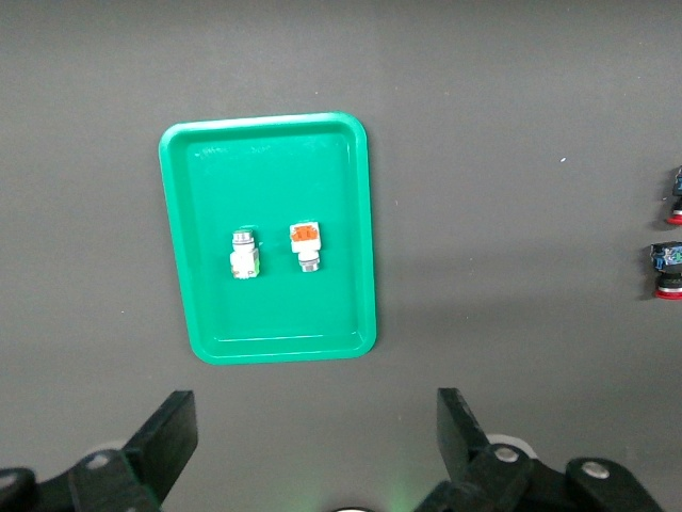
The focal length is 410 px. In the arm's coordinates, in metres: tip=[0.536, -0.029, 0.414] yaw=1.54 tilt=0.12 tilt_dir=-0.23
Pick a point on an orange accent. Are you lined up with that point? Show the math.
Orange accent: pixel (304, 234)
Where the gripper would land: (344, 243)
Offset right in the image ≈ -0.052 m
Offset up in the image ≈ 0.017 m
Image right, in the arm's axes = (cos(yaw), sin(yaw)) = (cos(1.54), sin(1.54)) = (0.031, 1.000)
Image up, in the arm's axes = (-sin(yaw), cos(yaw)) = (-1.000, 0.031)
Move = offset right × image right + offset up × image up = -0.052 × (0.031, 1.000) + 0.017 × (-1.000, 0.031) = (-0.019, -0.051) m
Target = tip + move = (0.536, -0.029) + (-0.019, -0.051) = (0.517, -0.080) m
Length of the move = √((-0.019)² + (-0.051)²) = 0.054 m
Lined up (within 0.02 m)? 0.054 ≥ 0.02, so no
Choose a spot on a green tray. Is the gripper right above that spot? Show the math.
Green tray: pixel (263, 175)
Where the gripper would land: (344, 243)
Offset right in the image ≈ -0.106 m
Offset up in the image ≈ 0.094 m
Image right, in the arm's axes = (cos(yaw), sin(yaw)) = (cos(1.54), sin(1.54)) = (0.031, 1.000)
Image up, in the arm's axes = (-sin(yaw), cos(yaw)) = (-1.000, 0.031)
Move = offset right × image right + offset up × image up = -0.106 × (0.031, 1.000) + 0.094 × (-1.000, 0.031) = (-0.097, -0.103) m
Target = tip + move = (0.536, -0.029) + (-0.097, -0.103) = (0.439, -0.132) m
Length of the move = √((-0.097)² + (-0.103)²) = 0.141 m
Lined up (within 0.02 m)? 0.141 ≥ 0.02, so no
